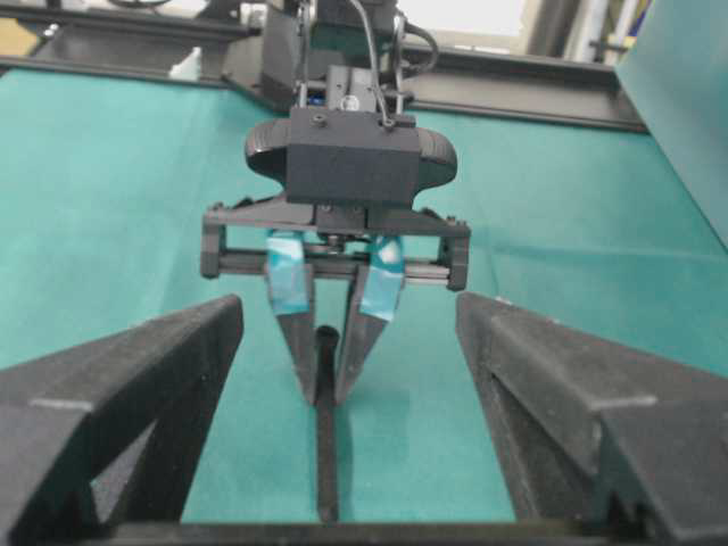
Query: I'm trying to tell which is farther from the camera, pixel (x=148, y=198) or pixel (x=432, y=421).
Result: Pixel (x=148, y=198).
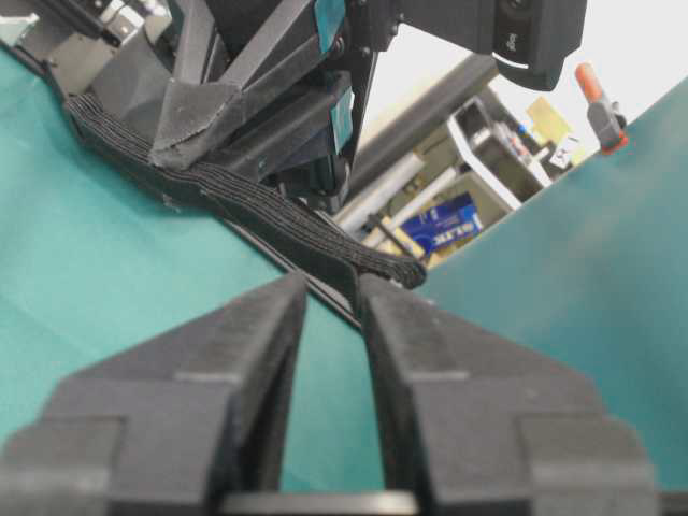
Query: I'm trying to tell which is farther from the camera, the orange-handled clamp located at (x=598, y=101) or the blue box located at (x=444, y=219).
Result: The blue box.
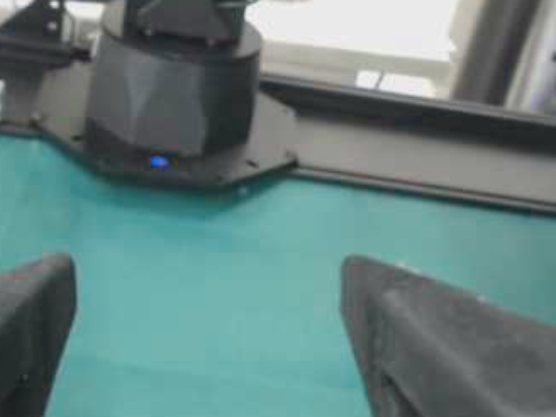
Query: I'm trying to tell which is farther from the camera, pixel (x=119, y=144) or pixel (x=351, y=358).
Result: Pixel (x=119, y=144).
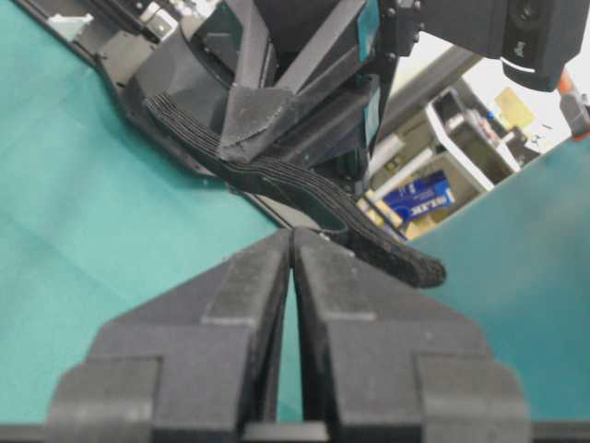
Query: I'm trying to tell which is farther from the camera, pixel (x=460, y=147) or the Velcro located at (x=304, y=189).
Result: Pixel (x=460, y=147).
